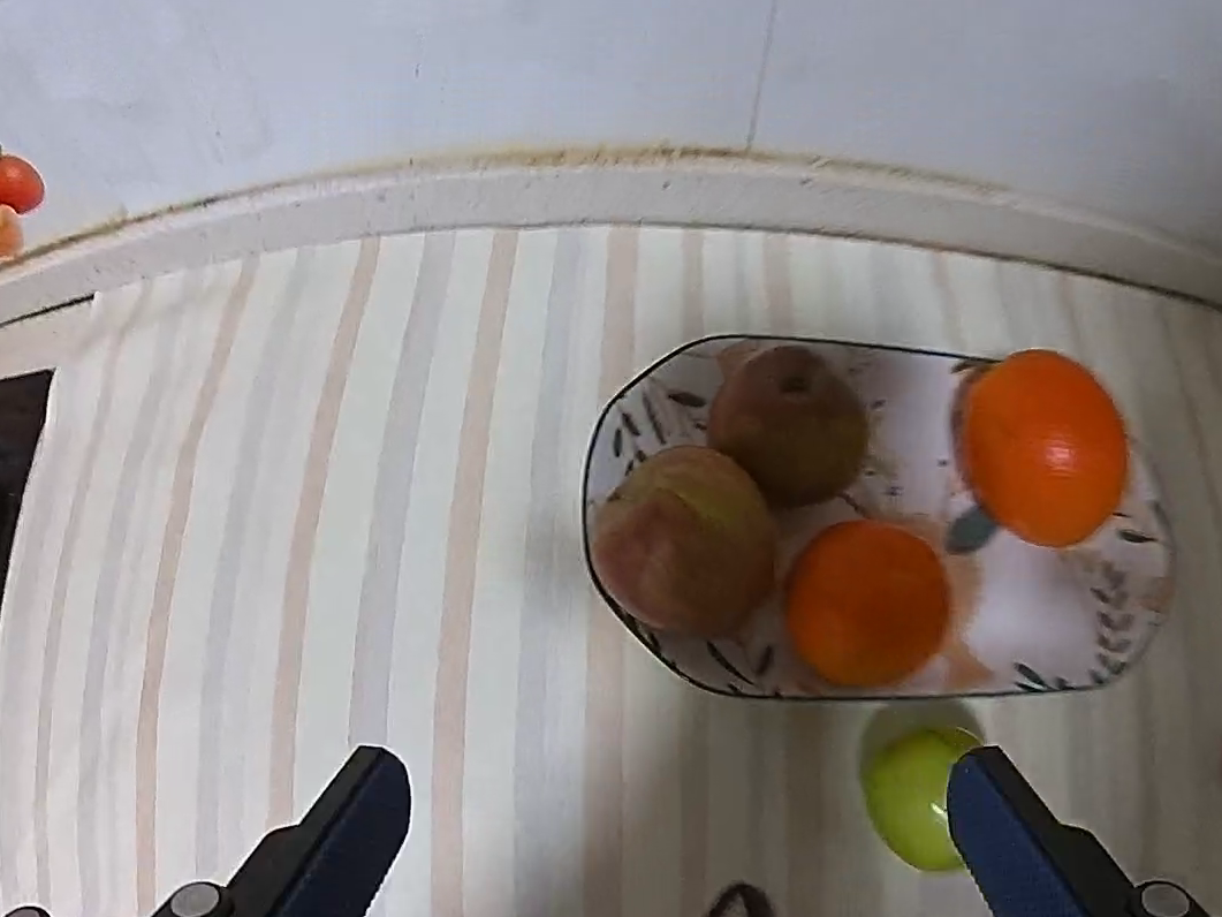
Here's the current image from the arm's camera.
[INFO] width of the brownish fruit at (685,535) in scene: 2.4 in
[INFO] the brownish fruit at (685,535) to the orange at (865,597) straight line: 2.6 in
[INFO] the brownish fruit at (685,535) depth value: 8.8 in
